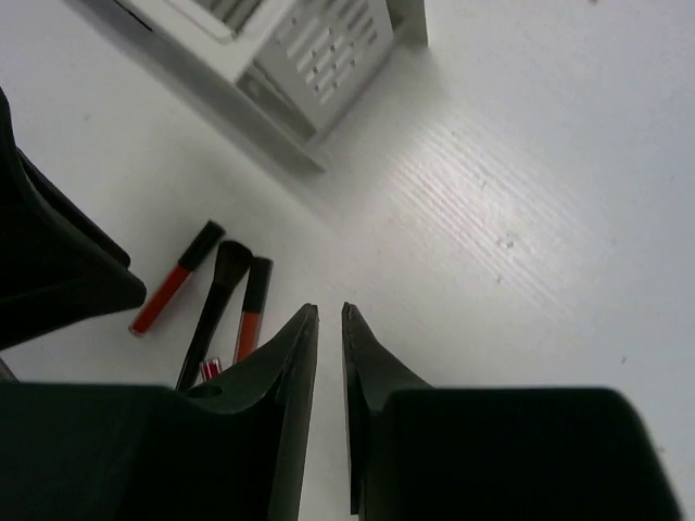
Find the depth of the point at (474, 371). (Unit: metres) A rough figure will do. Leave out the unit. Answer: 0.26
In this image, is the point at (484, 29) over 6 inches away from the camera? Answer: yes
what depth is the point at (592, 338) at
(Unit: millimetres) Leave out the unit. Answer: 246
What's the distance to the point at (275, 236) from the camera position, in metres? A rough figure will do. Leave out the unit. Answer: 0.30
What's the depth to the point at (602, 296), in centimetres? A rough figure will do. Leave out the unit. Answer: 25
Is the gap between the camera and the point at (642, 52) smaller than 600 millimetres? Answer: yes
